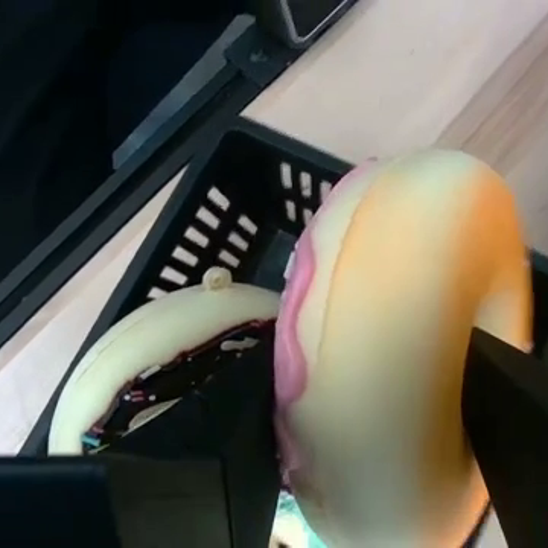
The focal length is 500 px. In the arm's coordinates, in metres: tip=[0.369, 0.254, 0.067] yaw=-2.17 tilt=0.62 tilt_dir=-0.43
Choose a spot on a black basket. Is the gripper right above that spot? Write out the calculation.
Black basket: at (204, 213)
Where the gripper would land: (386, 354)
Offset right in the image ~ -0.060 m
Offset up in the image ~ 0.050 m
Image right, in the arm's axes = (cos(yaw), sin(yaw)) = (cos(-2.17), sin(-2.17)) = (-0.564, -0.826)
Image up, in the arm's axes = (-sin(yaw), cos(yaw)) = (0.826, -0.564)
Move = offset right * image right + offset up * image up = -0.060 * (-0.564, -0.826) + 0.050 * (0.826, -0.564) = (0.075, 0.021) m
Target = tip + move = (0.369, 0.254) + (0.075, 0.021) = (0.444, 0.275) m
Length of the move = sqrt(0.075**2 + 0.021**2) = 0.078 m
Lined up (within 0.02 m)? 0.078 >= 0.02, so no
